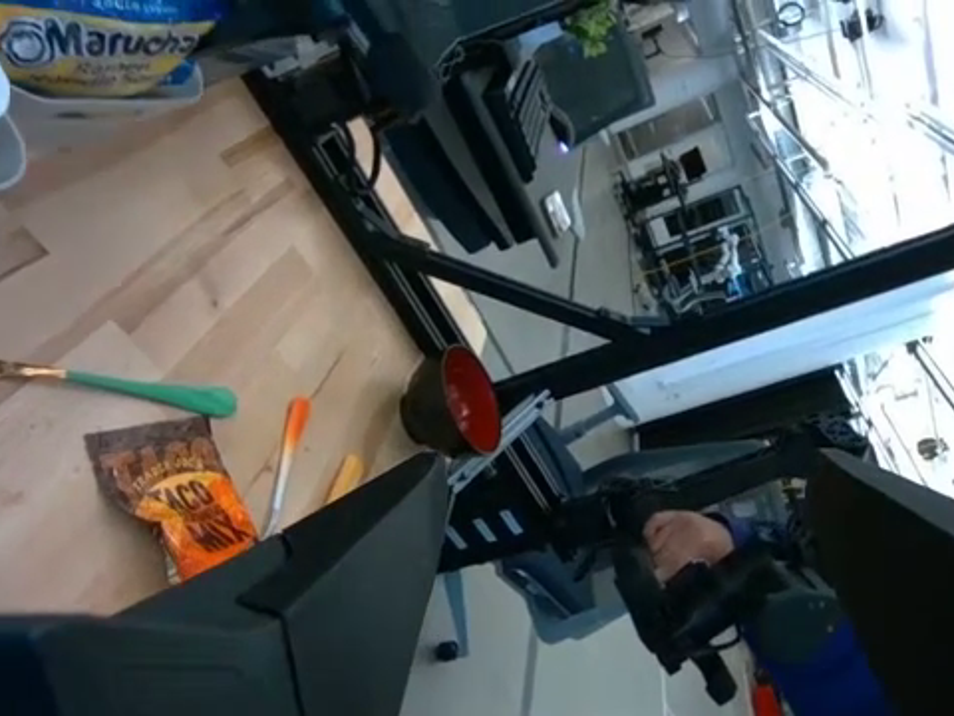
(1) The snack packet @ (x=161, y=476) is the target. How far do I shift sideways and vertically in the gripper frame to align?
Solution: left 24.4 cm; down 12.8 cm
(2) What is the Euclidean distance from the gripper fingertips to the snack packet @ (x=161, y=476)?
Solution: 35.3 cm
